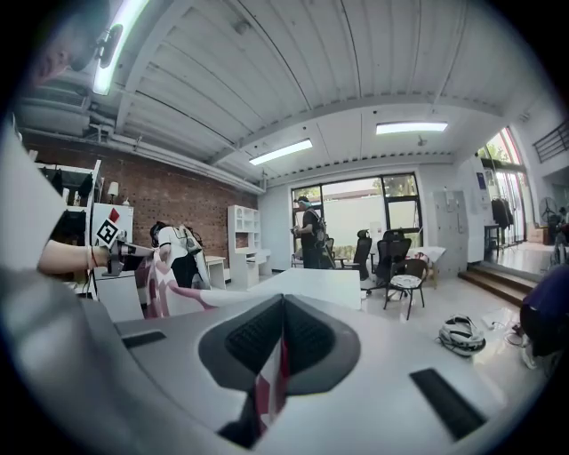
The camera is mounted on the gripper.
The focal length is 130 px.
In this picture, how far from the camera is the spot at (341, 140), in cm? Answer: 230.6 centimeters or so.
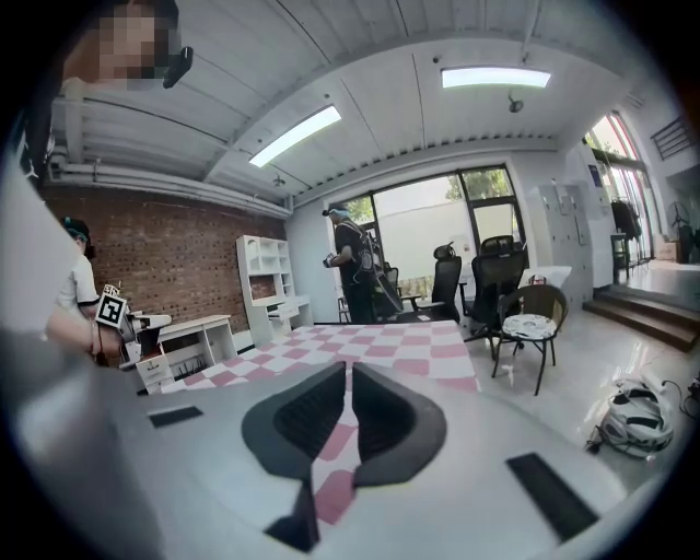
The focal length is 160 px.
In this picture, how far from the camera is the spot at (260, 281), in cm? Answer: 290.6 centimeters or so.
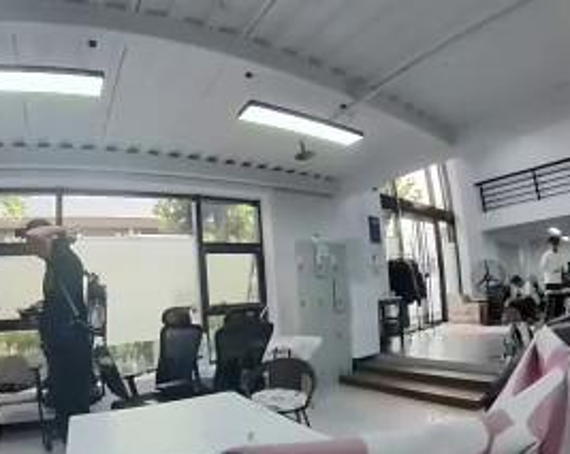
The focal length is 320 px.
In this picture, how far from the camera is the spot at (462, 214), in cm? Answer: 678.7 centimeters or so.
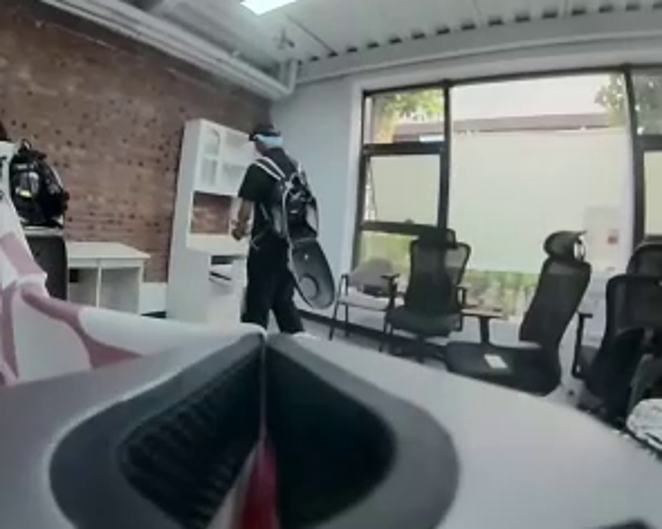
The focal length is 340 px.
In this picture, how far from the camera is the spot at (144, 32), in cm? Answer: 204.1 centimeters or so.
